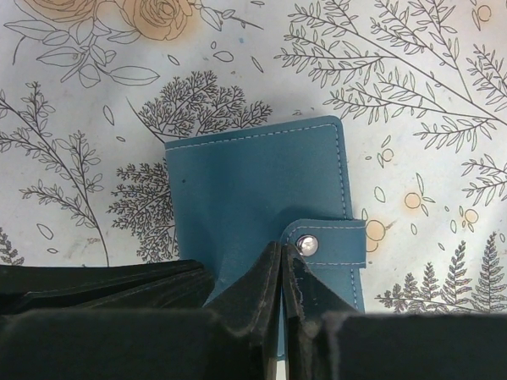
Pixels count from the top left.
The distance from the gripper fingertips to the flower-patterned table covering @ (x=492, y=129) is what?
about 126 millimetres

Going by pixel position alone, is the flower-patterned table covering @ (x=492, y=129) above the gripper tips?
yes

